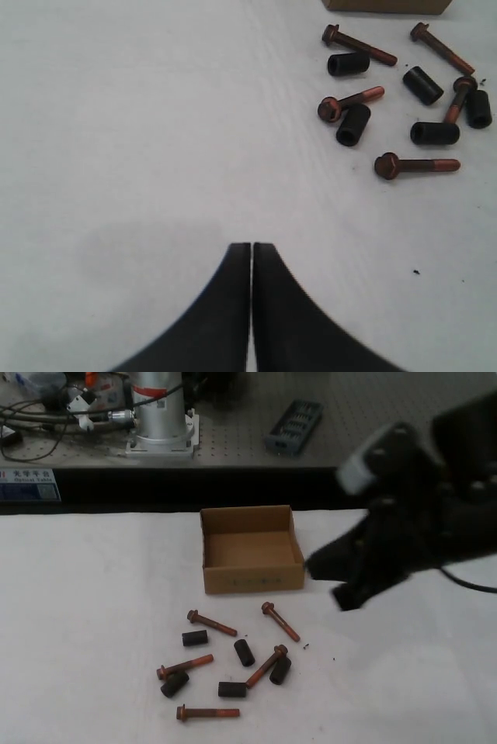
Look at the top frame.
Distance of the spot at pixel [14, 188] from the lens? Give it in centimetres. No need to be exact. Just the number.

23

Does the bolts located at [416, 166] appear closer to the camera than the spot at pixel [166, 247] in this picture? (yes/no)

No.

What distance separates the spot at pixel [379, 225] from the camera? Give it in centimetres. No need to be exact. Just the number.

27

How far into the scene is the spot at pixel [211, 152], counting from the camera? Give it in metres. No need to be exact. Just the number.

0.28

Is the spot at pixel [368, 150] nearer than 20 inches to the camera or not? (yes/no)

Yes.

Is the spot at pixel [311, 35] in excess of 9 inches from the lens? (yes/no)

Yes.

